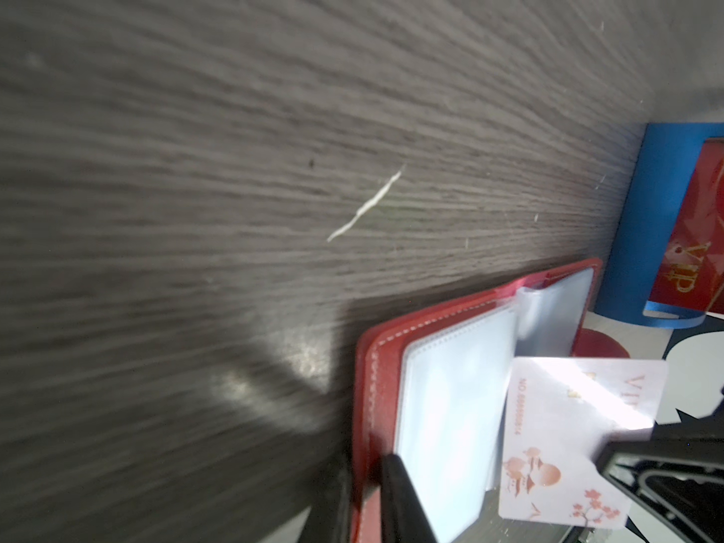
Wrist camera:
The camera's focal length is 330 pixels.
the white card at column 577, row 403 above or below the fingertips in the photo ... Above
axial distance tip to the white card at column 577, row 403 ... 1.3 inches
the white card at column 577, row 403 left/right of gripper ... Right
